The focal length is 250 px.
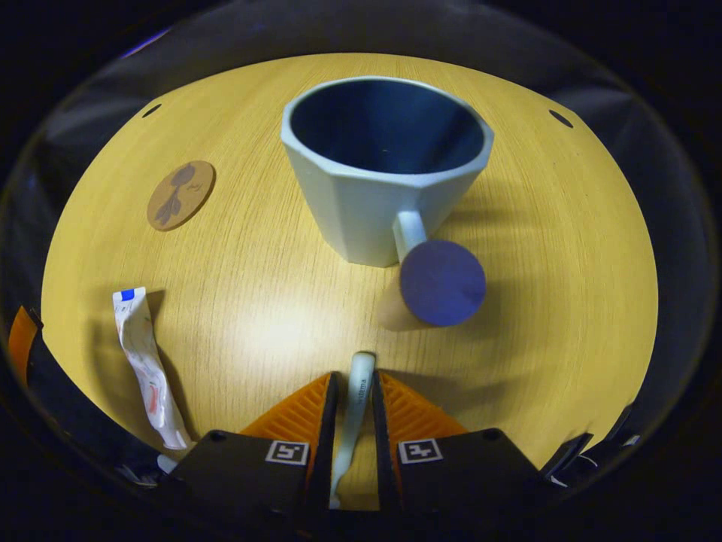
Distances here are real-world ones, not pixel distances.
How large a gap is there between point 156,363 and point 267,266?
0.397ft

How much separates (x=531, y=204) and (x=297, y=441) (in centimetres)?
23.2

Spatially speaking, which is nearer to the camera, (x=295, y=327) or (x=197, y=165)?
(x=295, y=327)

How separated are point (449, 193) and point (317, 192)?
0.148 feet

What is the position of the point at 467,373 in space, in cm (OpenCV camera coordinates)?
(6.6, 7.0, 12.6)

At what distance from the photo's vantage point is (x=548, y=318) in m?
0.132

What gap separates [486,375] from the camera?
4.90 inches

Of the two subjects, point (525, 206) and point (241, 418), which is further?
point (525, 206)

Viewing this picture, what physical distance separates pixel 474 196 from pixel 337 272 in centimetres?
11.7

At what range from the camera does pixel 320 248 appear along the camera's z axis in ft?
0.490

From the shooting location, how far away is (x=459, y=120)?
0.074 metres

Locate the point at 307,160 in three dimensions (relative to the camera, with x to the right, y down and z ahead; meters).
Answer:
(-0.016, -0.038, 0.064)

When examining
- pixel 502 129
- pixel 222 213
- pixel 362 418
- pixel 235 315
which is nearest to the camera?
pixel 362 418

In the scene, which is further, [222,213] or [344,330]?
[222,213]

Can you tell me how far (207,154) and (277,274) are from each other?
0.172 meters

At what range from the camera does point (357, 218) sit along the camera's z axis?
0.085 meters

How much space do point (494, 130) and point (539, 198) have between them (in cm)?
9.8

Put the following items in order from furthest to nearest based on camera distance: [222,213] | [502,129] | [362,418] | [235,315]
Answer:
[502,129] > [222,213] > [235,315] > [362,418]

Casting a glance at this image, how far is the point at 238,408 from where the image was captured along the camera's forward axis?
0.120 meters

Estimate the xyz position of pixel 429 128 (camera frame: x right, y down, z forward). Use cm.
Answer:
(3.3, -7.7, 9.3)

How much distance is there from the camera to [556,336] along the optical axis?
0.128 metres

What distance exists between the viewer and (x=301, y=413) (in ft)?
0.296

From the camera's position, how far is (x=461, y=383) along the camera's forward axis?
124mm
